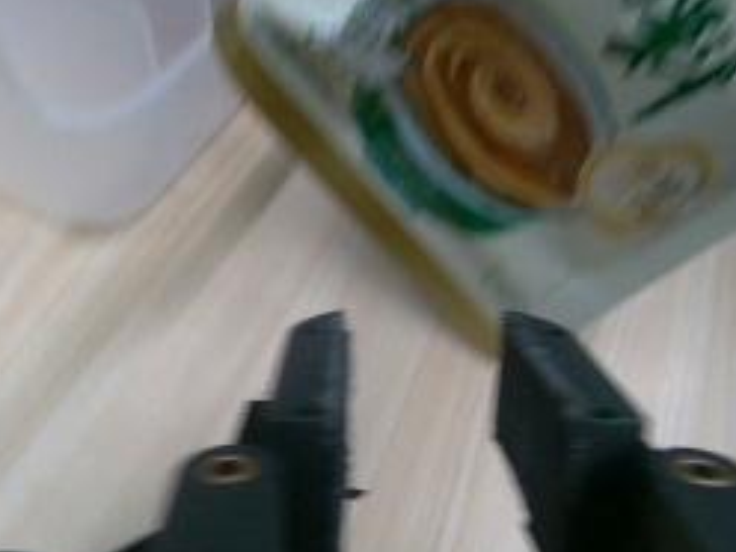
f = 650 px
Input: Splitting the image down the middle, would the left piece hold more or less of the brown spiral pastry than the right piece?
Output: Less
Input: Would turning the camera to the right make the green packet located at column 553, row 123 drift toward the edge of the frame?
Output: No
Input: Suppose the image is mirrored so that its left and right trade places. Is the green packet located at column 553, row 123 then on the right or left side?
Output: Left
